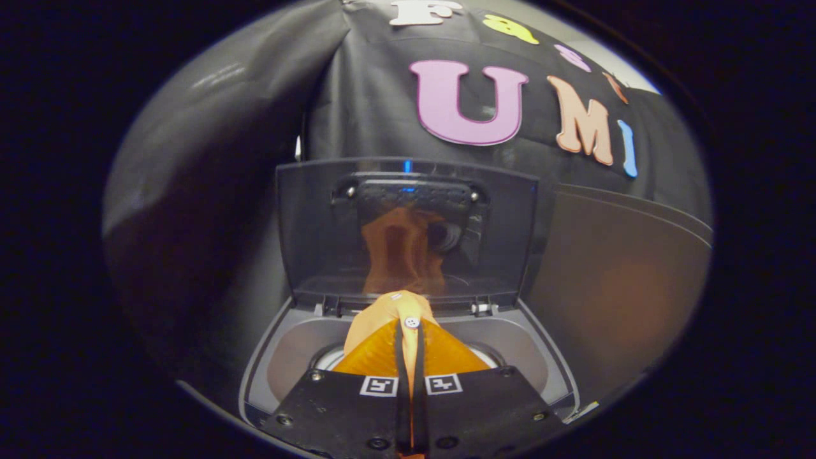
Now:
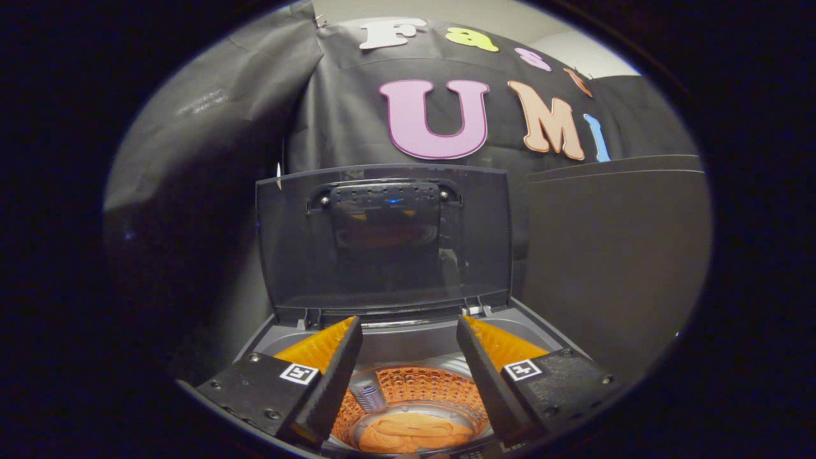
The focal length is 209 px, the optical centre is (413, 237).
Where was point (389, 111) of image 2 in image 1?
[419, 90]
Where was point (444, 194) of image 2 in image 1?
[474, 195]
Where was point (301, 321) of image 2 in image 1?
[318, 306]
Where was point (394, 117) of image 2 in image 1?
[424, 97]
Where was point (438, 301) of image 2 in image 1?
[451, 297]
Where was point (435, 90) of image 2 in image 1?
[470, 74]
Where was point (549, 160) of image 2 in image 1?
[578, 161]
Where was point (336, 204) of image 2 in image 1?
[364, 198]
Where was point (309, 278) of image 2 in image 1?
[329, 267]
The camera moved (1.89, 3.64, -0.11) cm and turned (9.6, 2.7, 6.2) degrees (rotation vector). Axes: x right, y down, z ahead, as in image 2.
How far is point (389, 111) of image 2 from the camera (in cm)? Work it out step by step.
In image 1: (419, 90)
Lens distortion: too large to triangulate
Depth: about 45.0 cm
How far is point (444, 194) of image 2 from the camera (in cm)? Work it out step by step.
In image 1: (474, 195)
Lens distortion: too large to triangulate
Depth: about 25.0 cm
